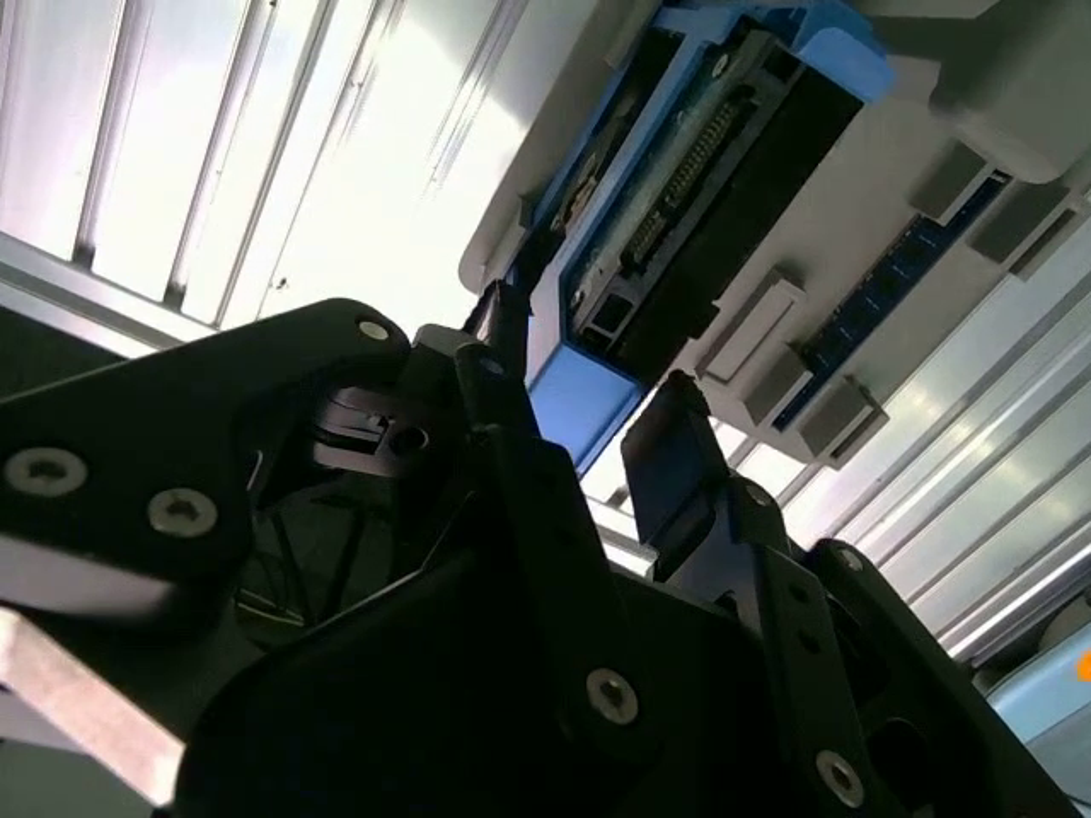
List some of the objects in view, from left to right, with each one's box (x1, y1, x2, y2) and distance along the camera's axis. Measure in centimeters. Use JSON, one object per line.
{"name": "light blue plastic object", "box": [527, 0, 893, 474], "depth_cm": 14.9}
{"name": "dark blue circuit board", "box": [772, 172, 1011, 431], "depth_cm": 27.1}
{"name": "light blue plastic object", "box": [987, 624, 1091, 743], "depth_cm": 40.0}

